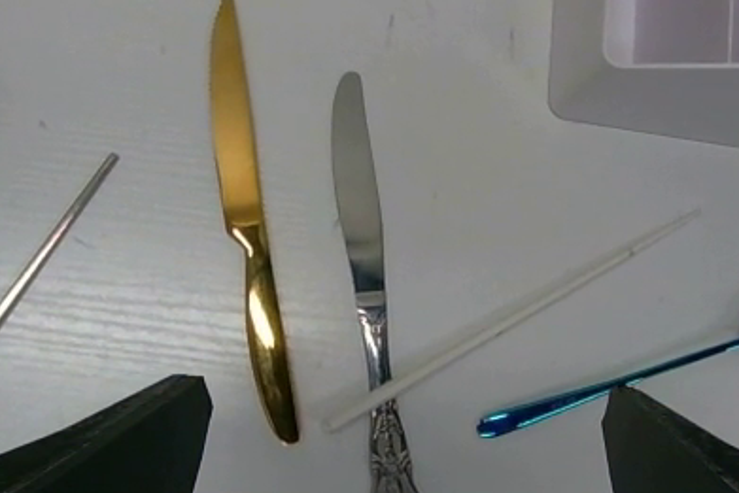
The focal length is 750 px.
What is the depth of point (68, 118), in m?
0.339
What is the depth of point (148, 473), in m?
0.121
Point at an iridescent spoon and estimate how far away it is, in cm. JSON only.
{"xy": [658, 367], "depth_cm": 39.1}
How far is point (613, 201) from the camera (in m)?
0.394
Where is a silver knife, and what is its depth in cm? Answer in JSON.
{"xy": [361, 263], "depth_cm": 36.3}
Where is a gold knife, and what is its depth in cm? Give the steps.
Pixel: (246, 216)
Edge pixels: (215, 14), (277, 435)
Span in pixels = sqrt((277 - 215)**2 + (435 - 14)**2) = 426 px
True span ~ 20.3 cm
Depth = focal length * true span / span in pixels = 750 * 20.3 / 426 = 35.7 cm
